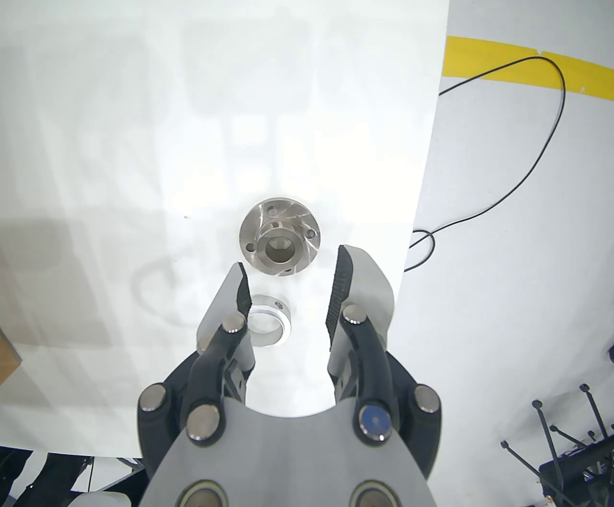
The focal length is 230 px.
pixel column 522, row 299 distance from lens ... 96.7 centimetres
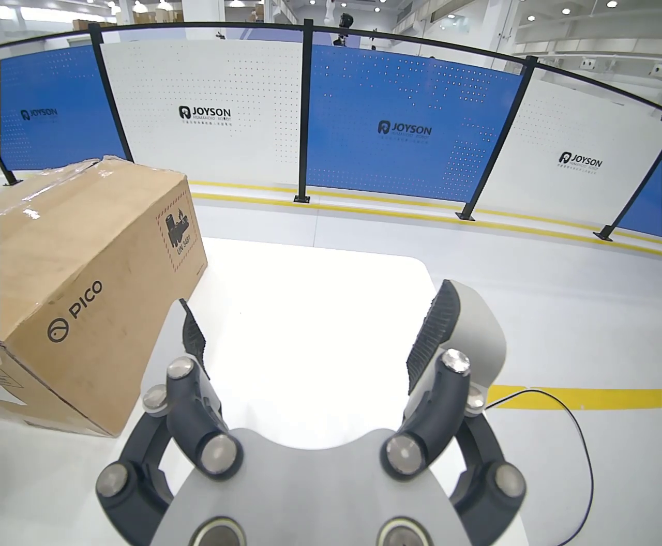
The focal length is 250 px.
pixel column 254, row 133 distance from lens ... 191.7 centimetres
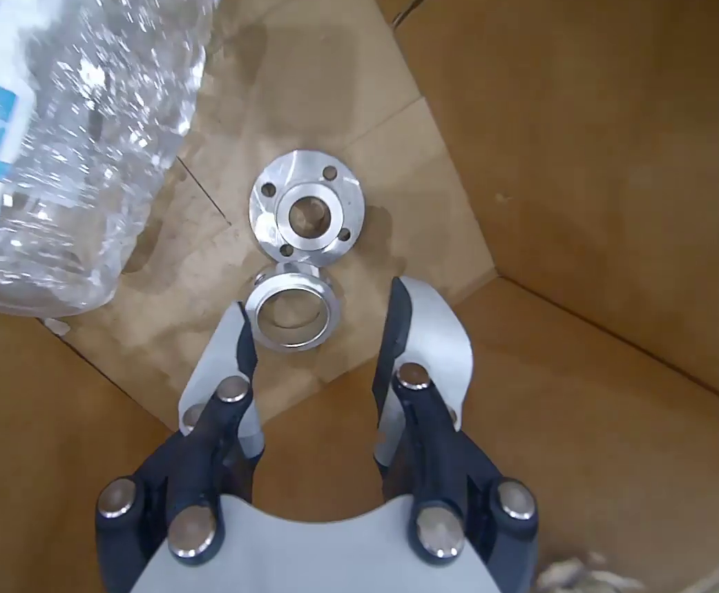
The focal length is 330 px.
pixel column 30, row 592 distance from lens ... 9.9 centimetres
